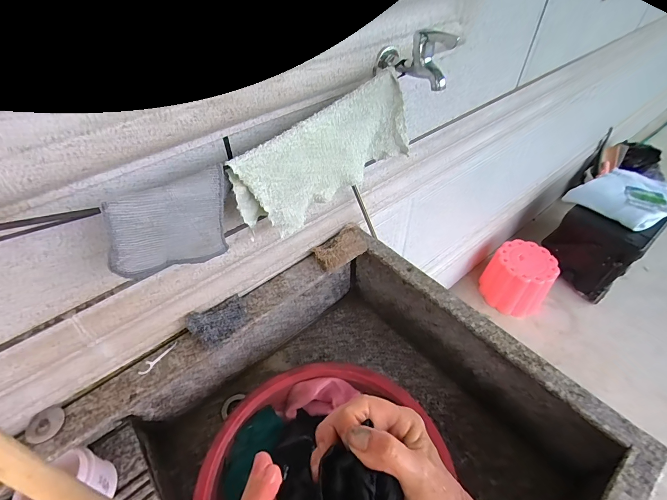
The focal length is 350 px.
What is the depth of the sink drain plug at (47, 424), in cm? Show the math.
Endpoints: (24, 437), (64, 413)
Actual size ≈ 6.6 cm
Size in pixels = √((64 − 24)² + (437 − 413)²) = 47 px
Distance from the camera = focal length × actual size / size in pixels = 350 × 6.6 / 47 = 49.1 cm
